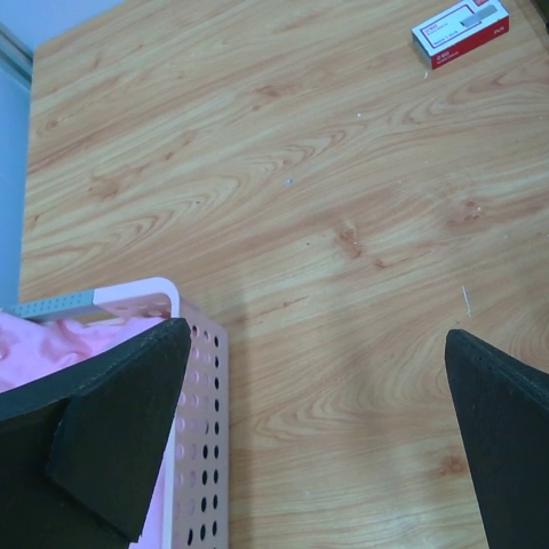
Is the pink basket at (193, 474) leftward or rightward of the gripper?
=> left
Lateral shift needed to align the end effector with the red-and-white box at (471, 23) in cm? Number only. Count right as positive.
=> 12.0
Depth of the pink basket from the viewer in cm? Number only.
=> 26.0
At what distance from the camera does the red-and-white box appear in cm? Number only.
=> 35.9
